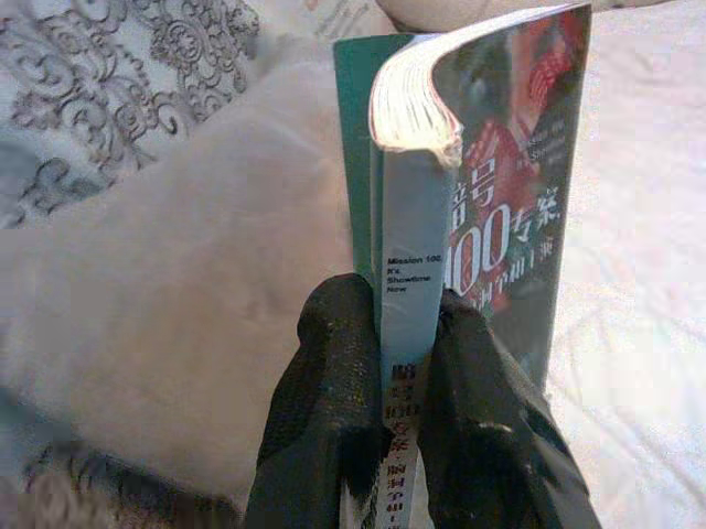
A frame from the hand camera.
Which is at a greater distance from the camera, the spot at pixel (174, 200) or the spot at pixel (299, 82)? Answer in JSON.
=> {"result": "spot at pixel (299, 82)"}
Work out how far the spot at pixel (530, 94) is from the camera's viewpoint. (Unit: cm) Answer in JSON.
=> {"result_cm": 12.4}
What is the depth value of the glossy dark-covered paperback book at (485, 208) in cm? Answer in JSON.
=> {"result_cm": 12.8}
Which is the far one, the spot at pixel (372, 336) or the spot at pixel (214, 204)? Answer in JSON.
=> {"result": "spot at pixel (214, 204)"}
